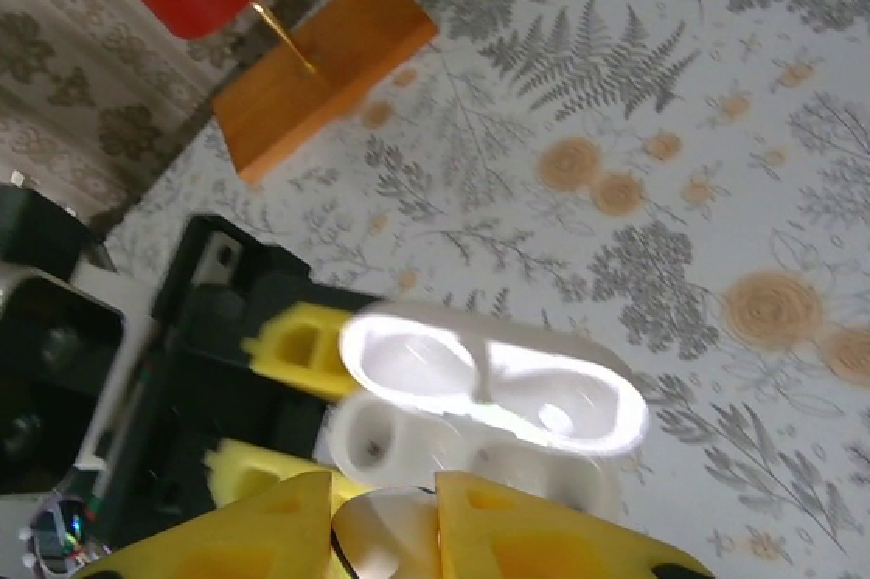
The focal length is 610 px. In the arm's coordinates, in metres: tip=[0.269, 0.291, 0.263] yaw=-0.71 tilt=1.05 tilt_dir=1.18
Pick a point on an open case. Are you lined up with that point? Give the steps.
Open case: at (497, 402)
Where the gripper would land if lowered vertically: (385, 502)
Error right in the image ≈ 0.011 m
Error up in the image ≈ 0.020 m
Image right, in the arm's axes = (cos(yaw), sin(yaw)) = (cos(-0.71), sin(-0.71)) = (0.758, -0.652)
Image up, in the arm's axes = (-sin(yaw), cos(yaw)) = (0.652, 0.758)
Move = error right × image right + error up × image up = 0.011 × (0.758, -0.652) + 0.020 × (0.652, 0.758) = (0.021, 0.008) m
New position = tip + move = (0.269, 0.291) + (0.021, 0.008) = (0.290, 0.299) m
Distance to move = √(0.021² + 0.008²) = 0.022 m
Lined up (within 0.02 m)? 0.022 ≥ 0.02, so no
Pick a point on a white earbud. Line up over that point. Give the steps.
White earbud: at (396, 559)
Where the gripper would land if lowered vertically: (385, 502)
Error right in the image ≈ 0.006 m
Error up in the image ≈ -0.010 m
Image right, in the arm's axes = (cos(yaw), sin(yaw)) = (cos(-0.71), sin(-0.71)) = (0.758, -0.652)
Image up, in the arm's axes = (-sin(yaw), cos(yaw)) = (0.652, 0.758)
Move = error right × image right + error up × image up = 0.006 × (0.758, -0.652) + (-0.010) × (0.652, 0.758) = (-0.002, -0.011) m
New position = tip + move = (0.269, 0.291) + (-0.002, -0.011) = (0.267, 0.280) m
Distance to move = √((-0.002)² + (-0.011)²) = 0.011 m
Lined up before moving (within 0.02 m)? 0.011 < 0.02, so yes
